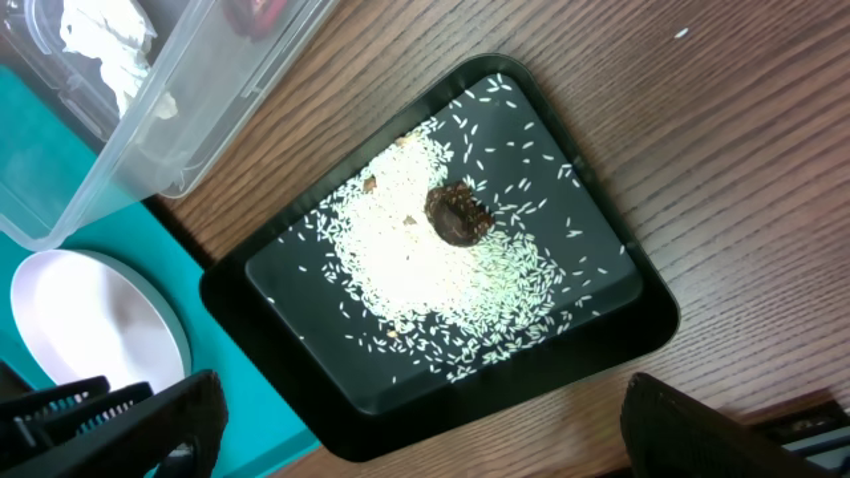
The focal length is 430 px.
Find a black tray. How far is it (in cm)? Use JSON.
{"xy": [367, 413], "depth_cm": 36.1}
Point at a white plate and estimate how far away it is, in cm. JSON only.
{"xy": [96, 319], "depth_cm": 40.7}
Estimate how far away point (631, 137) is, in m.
0.24
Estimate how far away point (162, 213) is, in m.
0.35
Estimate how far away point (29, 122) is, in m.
0.33
